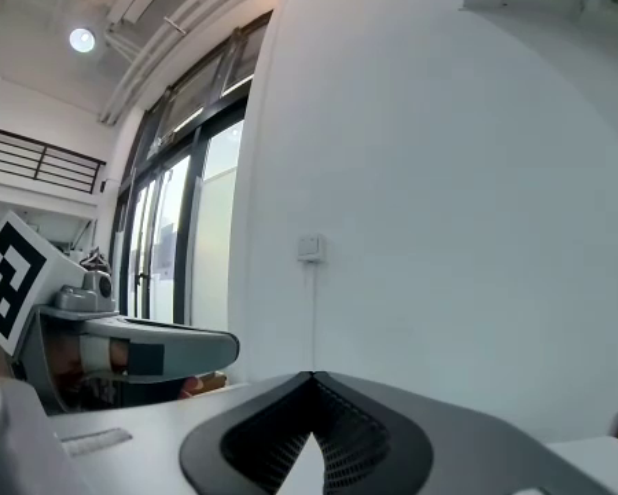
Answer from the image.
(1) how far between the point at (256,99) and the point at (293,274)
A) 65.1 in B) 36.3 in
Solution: B
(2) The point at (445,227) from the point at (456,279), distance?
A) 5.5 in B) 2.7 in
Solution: A
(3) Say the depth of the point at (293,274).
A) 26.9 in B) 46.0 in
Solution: A
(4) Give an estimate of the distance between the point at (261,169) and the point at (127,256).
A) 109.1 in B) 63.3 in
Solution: A
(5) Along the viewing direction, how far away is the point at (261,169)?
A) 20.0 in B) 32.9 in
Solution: B
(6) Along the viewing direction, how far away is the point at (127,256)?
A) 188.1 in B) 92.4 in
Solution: B
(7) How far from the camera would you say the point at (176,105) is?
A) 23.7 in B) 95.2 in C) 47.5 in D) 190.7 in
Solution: B
